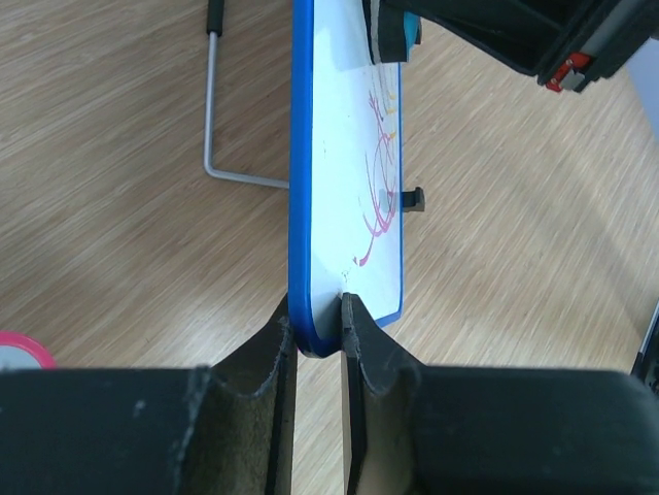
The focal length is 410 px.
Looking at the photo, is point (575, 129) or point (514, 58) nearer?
point (514, 58)

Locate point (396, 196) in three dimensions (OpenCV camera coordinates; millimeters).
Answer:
(43, -35, 263)

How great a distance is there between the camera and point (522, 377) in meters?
0.034

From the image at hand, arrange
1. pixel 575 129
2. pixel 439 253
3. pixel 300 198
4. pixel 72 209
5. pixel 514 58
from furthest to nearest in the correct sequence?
pixel 575 129, pixel 439 253, pixel 72 209, pixel 514 58, pixel 300 198

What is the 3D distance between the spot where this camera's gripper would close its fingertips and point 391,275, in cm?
11.5

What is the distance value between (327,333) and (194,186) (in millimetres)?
166

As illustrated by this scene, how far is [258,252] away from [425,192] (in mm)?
167

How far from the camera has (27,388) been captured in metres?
0.033

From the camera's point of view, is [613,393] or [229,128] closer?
[613,393]

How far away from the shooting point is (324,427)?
288 mm

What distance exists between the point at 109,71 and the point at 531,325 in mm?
434

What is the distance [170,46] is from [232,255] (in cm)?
13.6

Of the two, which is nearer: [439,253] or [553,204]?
[439,253]

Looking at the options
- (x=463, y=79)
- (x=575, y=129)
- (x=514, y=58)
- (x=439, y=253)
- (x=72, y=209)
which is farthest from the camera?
(x=575, y=129)

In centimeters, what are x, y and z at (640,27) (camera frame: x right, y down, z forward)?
(11.8, -8.4, 15.2)

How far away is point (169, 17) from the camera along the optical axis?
0.828ft

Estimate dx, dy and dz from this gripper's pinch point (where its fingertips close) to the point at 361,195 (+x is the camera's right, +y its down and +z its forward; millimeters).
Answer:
(17, -42, 28)

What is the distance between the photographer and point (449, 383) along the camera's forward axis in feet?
0.111

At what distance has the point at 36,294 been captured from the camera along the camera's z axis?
0.206 m

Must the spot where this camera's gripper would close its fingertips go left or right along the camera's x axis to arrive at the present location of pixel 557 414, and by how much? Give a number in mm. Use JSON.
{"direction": "right", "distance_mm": 22}

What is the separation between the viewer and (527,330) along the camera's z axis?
16.63 inches

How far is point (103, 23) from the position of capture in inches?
9.15

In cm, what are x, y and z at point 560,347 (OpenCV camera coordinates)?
(26.0, 11.0, 45.2)

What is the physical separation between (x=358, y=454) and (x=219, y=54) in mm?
270

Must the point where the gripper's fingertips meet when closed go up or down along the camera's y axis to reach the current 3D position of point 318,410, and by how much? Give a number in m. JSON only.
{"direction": "down", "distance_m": 0.096}

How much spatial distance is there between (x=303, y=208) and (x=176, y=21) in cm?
21.3

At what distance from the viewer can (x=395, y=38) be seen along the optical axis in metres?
0.205
